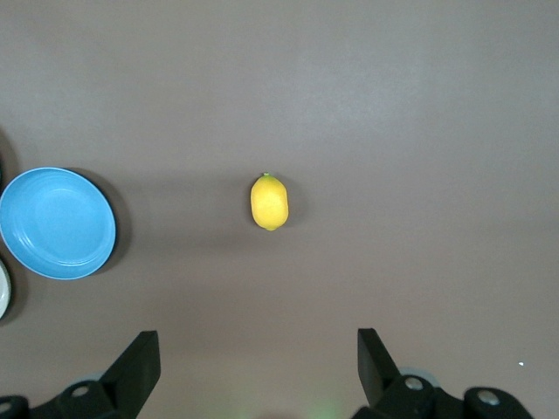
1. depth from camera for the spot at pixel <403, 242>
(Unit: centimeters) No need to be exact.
About 59cm.
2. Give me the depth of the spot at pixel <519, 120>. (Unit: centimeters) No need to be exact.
About 54cm.
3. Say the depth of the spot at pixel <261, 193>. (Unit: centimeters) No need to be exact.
About 52cm.
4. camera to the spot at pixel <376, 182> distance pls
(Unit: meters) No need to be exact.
About 0.57m.
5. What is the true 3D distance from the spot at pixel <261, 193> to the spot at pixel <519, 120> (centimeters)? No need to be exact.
About 43cm.
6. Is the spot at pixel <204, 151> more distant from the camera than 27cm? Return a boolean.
True
